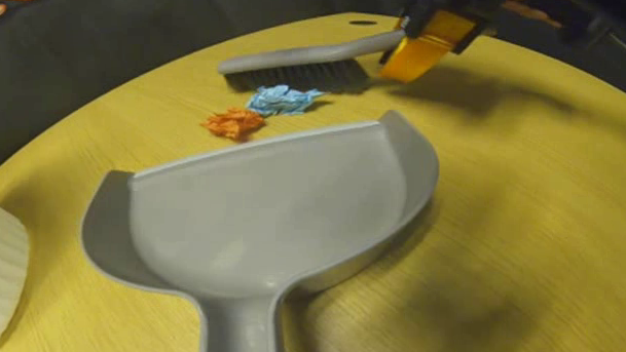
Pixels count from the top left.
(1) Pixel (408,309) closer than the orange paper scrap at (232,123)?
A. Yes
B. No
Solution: A. Yes
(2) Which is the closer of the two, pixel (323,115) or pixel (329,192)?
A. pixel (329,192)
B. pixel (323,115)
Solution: A. pixel (329,192)
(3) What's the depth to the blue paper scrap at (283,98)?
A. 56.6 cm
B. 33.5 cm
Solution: B. 33.5 cm
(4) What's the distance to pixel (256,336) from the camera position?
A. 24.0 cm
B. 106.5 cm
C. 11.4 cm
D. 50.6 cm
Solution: C. 11.4 cm
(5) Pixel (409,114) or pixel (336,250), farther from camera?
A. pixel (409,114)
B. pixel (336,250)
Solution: A. pixel (409,114)
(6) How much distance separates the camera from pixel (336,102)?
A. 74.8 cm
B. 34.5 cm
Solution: B. 34.5 cm
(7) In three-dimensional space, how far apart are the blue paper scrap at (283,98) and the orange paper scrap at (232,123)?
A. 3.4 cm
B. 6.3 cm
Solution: B. 6.3 cm
